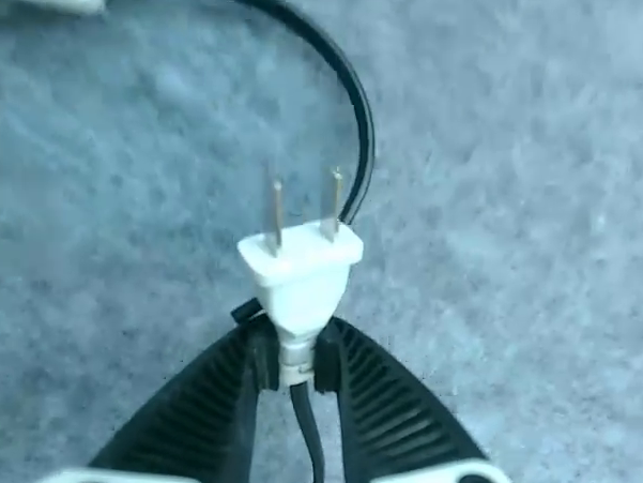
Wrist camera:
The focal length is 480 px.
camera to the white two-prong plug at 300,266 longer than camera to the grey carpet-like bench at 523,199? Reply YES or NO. NO
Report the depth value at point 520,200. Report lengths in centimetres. I'd estimate 15.0 centimetres.
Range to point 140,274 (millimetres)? Close to 148 millimetres.
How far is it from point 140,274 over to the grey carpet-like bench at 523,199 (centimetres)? Just about 12.0 centimetres.
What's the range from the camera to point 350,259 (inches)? Looks like 4.2 inches.
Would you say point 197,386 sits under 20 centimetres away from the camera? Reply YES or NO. YES
